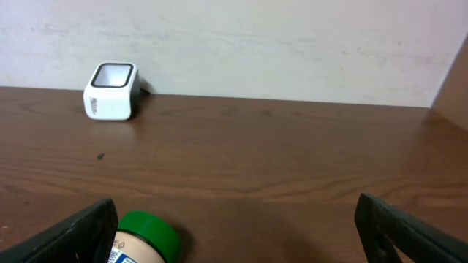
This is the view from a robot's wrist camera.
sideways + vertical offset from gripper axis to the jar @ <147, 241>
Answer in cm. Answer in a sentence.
Aligning the claw with the jar @ <147, 241> in the tool frame takes 7.0 centimetres left and 9.3 centimetres down.
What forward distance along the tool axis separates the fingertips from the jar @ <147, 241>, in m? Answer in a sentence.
Along the gripper's pointing direction, the jar @ <147, 241> lies ahead of the fingertips by 0.067 metres.
